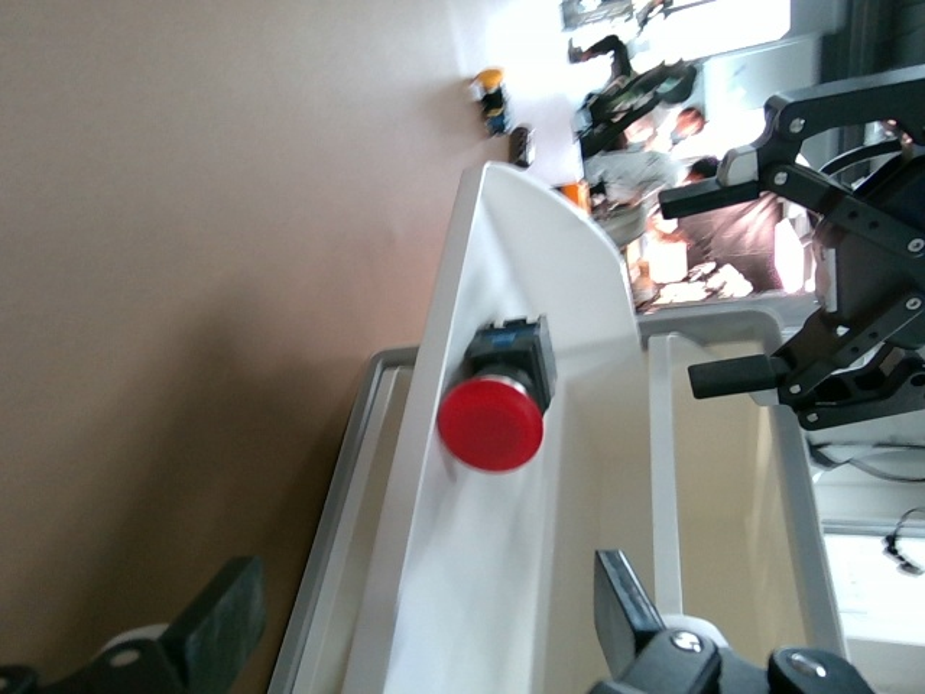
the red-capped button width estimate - 36mm.
